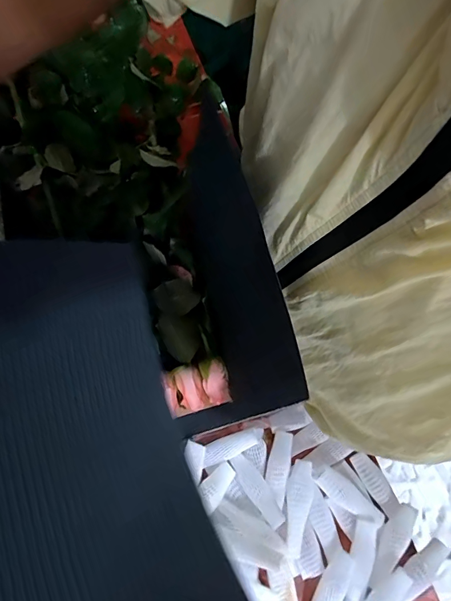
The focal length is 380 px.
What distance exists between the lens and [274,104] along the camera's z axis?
248 millimetres

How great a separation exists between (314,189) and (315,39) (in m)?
0.080

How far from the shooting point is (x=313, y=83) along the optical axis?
0.680 ft

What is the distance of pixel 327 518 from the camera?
0.405 m

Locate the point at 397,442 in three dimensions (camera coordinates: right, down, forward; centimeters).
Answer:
(11.4, 9.4, 25.4)

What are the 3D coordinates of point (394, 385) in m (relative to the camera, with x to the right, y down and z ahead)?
(0.104, 0.052, 0.235)

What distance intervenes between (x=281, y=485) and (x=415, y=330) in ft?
0.890

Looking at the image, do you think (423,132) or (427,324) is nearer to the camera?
(423,132)

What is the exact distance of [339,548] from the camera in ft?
1.305

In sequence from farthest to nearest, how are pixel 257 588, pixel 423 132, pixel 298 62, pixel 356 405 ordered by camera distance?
1. pixel 257 588
2. pixel 356 405
3. pixel 298 62
4. pixel 423 132

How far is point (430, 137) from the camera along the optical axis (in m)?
0.150

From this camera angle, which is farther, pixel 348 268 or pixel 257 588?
pixel 257 588

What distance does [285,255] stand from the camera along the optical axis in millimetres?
292

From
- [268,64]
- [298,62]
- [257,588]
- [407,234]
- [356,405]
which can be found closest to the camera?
[407,234]

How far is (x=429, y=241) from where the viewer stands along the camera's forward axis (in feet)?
0.573

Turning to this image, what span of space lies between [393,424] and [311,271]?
4.50 inches

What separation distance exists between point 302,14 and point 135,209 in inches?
11.90

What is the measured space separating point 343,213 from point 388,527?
34.9 cm

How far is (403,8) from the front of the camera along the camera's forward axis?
0.502ft

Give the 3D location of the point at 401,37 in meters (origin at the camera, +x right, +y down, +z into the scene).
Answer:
(0.073, -0.110, 0.160)

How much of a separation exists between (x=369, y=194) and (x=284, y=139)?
0.075 meters

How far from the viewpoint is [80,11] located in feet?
0.743

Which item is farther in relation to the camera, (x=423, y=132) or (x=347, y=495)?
(x=347, y=495)
